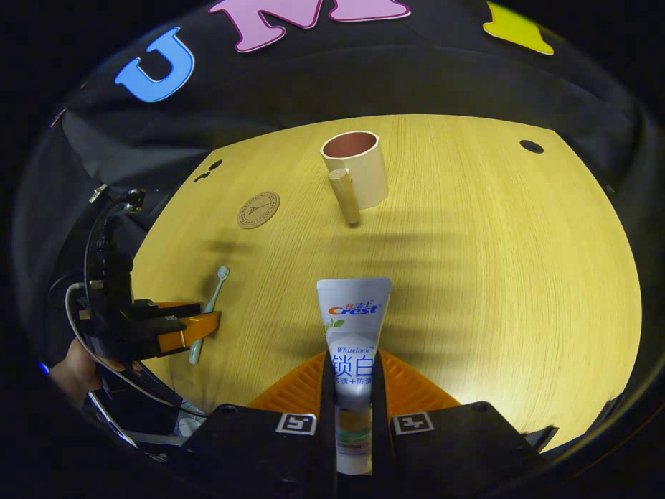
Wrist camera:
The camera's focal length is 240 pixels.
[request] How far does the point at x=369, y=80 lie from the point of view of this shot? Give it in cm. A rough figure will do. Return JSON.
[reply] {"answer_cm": 38}
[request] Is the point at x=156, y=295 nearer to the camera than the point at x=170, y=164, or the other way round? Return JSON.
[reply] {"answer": "point at x=156, y=295"}
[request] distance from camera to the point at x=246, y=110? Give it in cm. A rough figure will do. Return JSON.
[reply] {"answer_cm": 53}
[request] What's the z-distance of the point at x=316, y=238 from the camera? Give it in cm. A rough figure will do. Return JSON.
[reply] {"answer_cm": 33}
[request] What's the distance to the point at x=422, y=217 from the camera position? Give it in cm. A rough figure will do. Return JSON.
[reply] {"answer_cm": 29}
